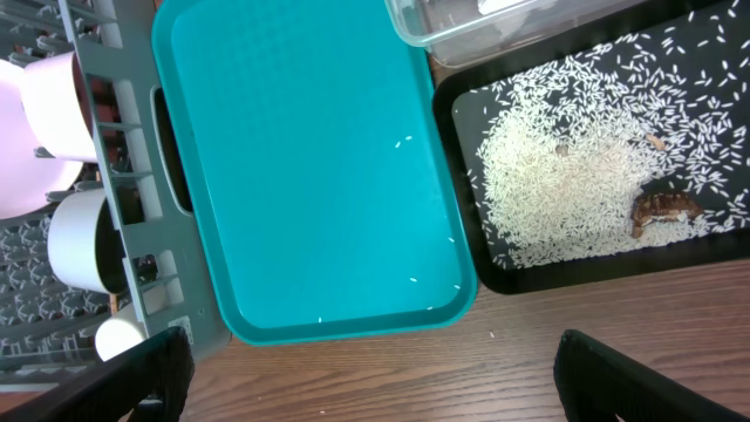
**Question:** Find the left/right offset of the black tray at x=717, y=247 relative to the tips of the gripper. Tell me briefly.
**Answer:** Approximately 255 mm to the right.

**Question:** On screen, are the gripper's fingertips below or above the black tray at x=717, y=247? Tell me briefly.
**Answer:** The gripper's fingertips appear below the black tray at x=717, y=247 in the 2D image.

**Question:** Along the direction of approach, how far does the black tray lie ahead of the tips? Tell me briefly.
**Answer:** Looks like 172 mm.

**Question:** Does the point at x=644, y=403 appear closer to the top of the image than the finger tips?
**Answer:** No.

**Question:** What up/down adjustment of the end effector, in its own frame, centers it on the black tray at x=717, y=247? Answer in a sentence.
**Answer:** You'd move 70 mm down.

